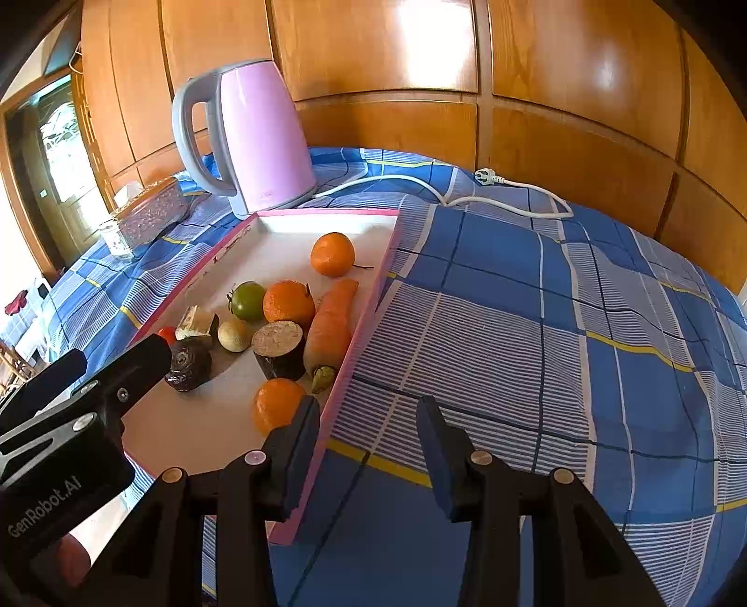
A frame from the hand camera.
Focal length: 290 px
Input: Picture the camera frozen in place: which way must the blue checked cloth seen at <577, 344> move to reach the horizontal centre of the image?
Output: left
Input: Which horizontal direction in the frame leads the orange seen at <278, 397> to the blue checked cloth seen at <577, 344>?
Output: right
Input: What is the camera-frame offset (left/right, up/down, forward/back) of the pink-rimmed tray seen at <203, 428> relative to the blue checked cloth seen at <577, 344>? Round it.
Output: 11 inches to the left, then 2 inches down, then 1 inch back
